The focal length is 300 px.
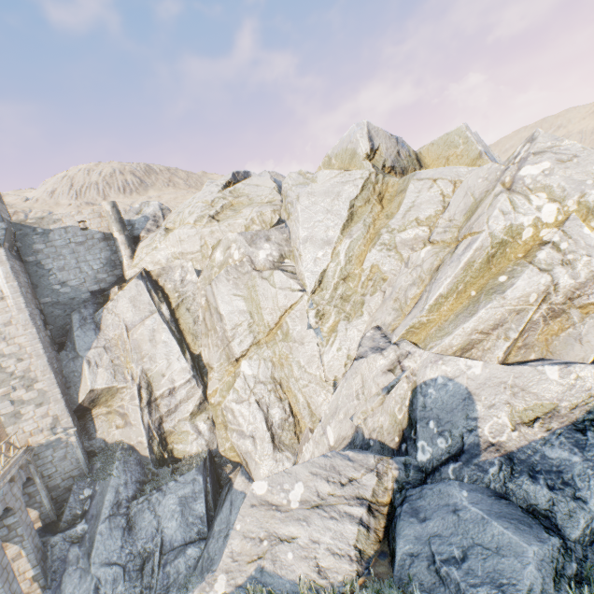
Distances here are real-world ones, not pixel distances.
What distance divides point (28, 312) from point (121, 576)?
608 inches

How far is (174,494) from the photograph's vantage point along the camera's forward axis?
16300 mm

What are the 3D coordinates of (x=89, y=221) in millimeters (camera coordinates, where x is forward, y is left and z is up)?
(22541, 15643, 5668)

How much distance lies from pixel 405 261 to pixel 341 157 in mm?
8996

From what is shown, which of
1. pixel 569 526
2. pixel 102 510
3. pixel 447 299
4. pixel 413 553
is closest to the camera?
pixel 569 526

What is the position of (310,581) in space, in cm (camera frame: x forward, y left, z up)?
(538, -25, -513)

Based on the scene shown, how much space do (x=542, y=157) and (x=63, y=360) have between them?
28.0 meters

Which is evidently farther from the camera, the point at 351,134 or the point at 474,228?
the point at 351,134

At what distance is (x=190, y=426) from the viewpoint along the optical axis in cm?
1859

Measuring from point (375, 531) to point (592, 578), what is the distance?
10.6ft

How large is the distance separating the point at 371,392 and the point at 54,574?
19807 millimetres

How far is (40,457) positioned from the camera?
59.9 ft

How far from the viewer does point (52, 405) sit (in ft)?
61.2

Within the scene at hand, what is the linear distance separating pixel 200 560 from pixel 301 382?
9652 mm

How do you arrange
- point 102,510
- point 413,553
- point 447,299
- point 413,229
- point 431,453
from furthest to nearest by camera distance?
point 102,510, point 413,229, point 447,299, point 431,453, point 413,553

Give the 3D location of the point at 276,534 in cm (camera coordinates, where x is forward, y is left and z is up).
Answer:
(614, 41, -490)

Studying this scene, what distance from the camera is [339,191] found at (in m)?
16.3

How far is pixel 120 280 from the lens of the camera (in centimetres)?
2312

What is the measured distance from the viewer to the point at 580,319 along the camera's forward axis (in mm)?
7073

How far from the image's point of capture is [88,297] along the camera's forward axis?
73.0ft

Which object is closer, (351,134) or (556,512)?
(556,512)

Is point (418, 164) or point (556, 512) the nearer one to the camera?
point (556, 512)

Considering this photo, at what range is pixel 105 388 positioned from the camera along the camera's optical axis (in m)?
19.4
